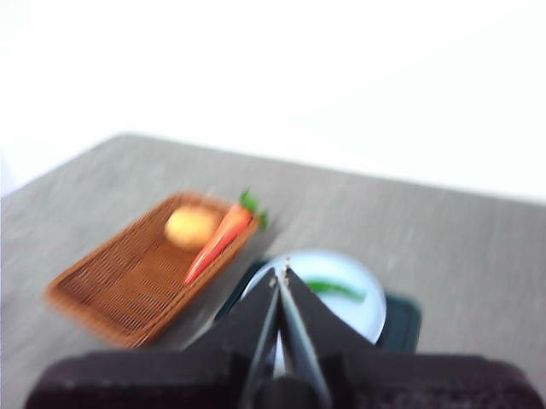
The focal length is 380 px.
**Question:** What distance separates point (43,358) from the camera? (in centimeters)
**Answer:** 51.2 centimeters.

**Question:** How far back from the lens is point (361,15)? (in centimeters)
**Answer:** 65.9 centimeters.

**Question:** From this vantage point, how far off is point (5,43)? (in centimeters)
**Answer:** 101.2 centimeters.

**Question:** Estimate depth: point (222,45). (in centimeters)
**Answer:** 80.3 centimeters.

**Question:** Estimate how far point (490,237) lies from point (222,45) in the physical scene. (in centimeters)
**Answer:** 63.0 centimeters.

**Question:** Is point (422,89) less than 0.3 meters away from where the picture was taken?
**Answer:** No.

